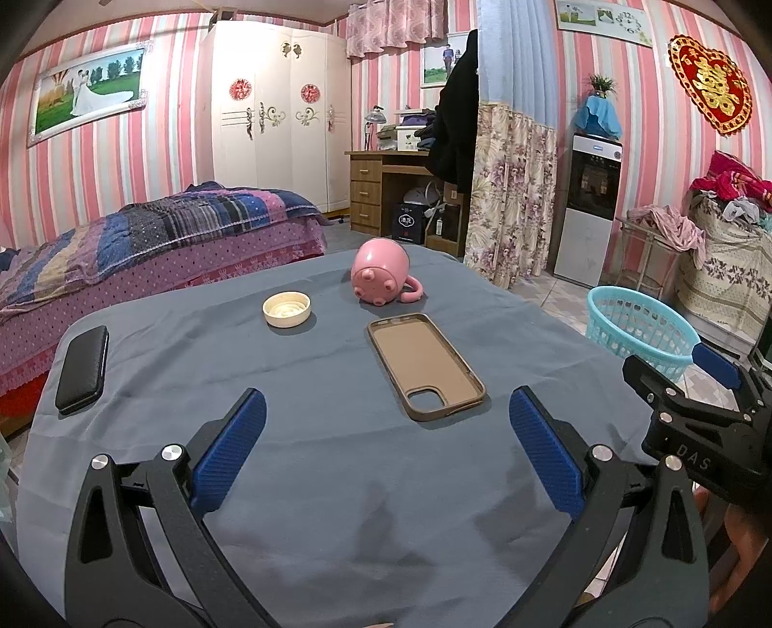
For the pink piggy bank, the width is 7.9 centimeters.
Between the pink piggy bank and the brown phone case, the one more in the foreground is the brown phone case.
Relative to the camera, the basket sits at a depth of 46.9 centimeters.
